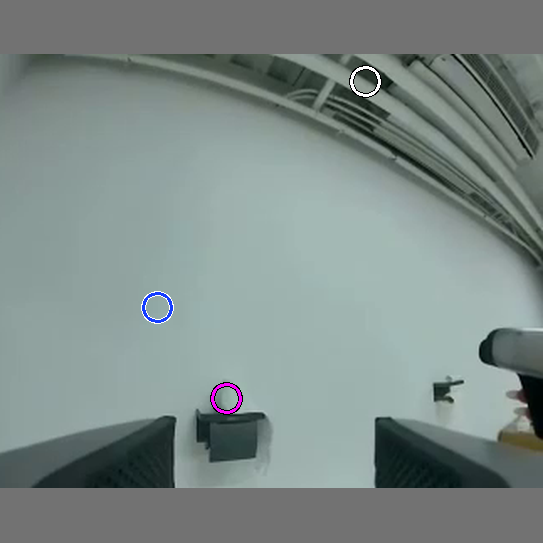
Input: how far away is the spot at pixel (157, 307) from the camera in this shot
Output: 27.1 in
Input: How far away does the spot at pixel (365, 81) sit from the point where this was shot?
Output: 41.1 in
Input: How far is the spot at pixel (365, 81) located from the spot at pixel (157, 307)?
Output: 52.1 in
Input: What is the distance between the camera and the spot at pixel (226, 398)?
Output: 24.3 in
